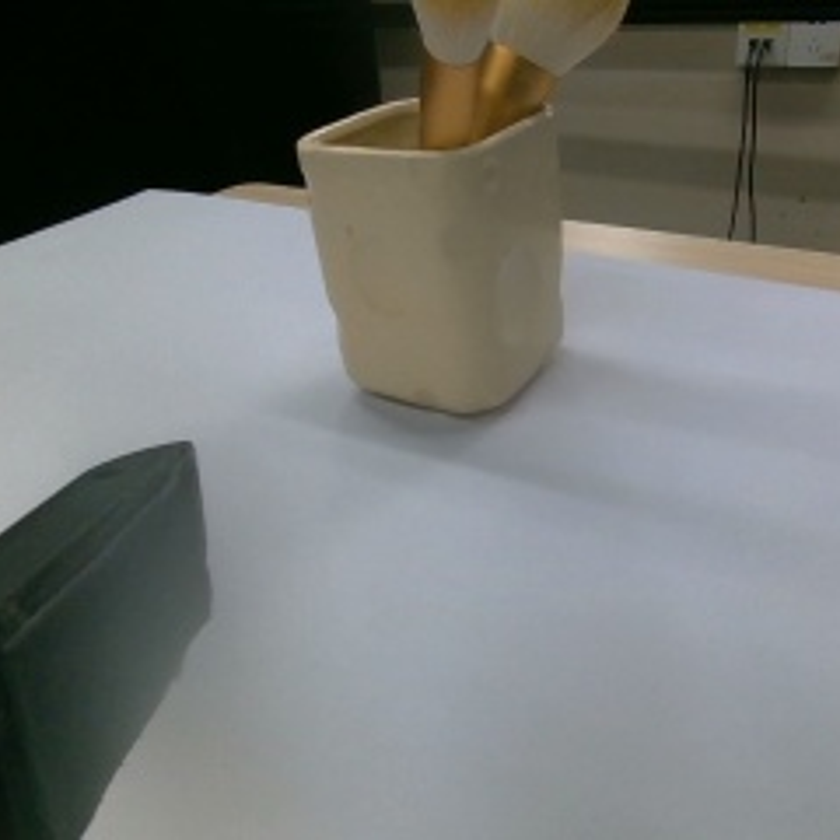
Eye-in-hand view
Q1. Can I get the width of the cup @ (439, 222)? Tell me briefly.
A1. My estimate is 3.8 inches.

Q2. What's the camera depth reading for the makeup brush @ (449, 117)? Tell me briefly.
A2. 9.7 inches from the camera.

